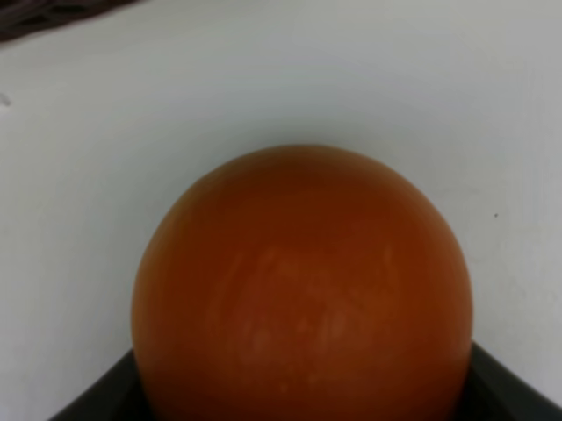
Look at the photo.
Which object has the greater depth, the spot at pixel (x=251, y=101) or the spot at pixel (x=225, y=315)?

The spot at pixel (x=251, y=101)

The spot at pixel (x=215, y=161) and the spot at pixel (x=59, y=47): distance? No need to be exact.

4 cm

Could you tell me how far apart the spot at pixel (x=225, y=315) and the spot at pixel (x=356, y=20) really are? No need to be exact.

8 cm

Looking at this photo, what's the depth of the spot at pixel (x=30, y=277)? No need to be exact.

12 cm

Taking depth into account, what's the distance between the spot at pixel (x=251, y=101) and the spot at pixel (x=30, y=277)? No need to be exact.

6 cm

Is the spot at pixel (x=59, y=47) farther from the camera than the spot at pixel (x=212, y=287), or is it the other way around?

The spot at pixel (x=59, y=47)

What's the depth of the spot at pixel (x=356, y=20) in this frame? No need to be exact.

13 cm

